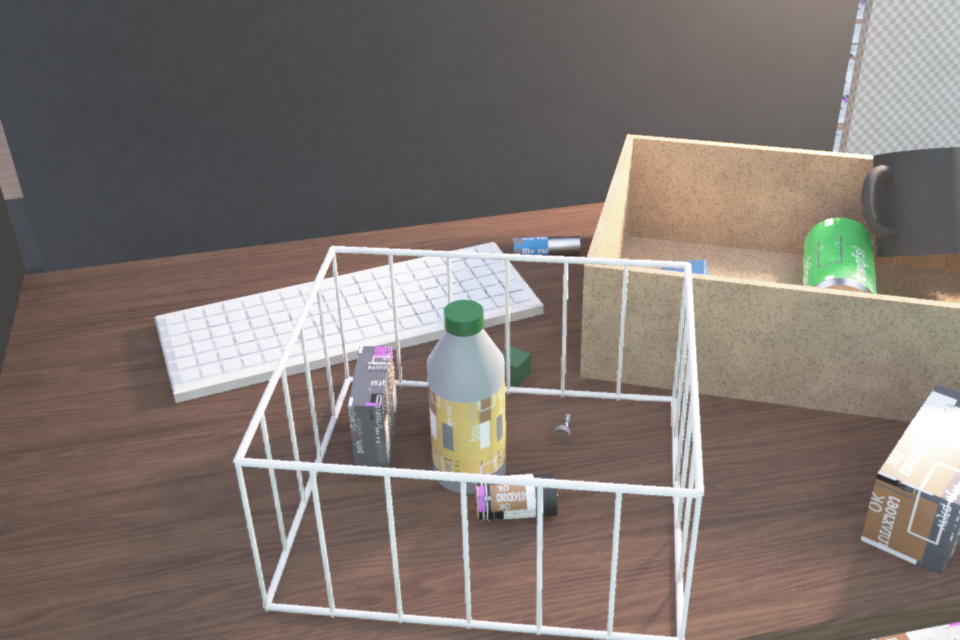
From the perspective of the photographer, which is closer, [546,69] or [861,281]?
[861,281]

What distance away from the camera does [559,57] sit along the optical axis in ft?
4.40

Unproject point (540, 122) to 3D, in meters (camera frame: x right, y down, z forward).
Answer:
(0.076, -0.248, 1.386)

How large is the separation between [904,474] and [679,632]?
19.9 cm

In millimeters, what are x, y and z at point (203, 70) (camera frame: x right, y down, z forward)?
(-316, -285, 1260)

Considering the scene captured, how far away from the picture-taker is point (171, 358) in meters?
1.02

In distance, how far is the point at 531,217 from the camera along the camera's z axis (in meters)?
1.25

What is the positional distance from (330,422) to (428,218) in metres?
0.53

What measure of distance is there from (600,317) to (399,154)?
0.50 metres

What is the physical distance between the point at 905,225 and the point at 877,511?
33.0cm

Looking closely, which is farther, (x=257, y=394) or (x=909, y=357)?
(x=257, y=394)

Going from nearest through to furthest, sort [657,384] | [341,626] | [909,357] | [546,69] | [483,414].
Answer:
[341,626] < [483,414] < [909,357] < [657,384] < [546,69]

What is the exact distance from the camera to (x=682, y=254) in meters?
1.17

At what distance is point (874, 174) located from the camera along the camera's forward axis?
1.02 meters

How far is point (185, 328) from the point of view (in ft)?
3.45

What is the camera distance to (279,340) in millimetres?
1036

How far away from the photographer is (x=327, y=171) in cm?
136.3
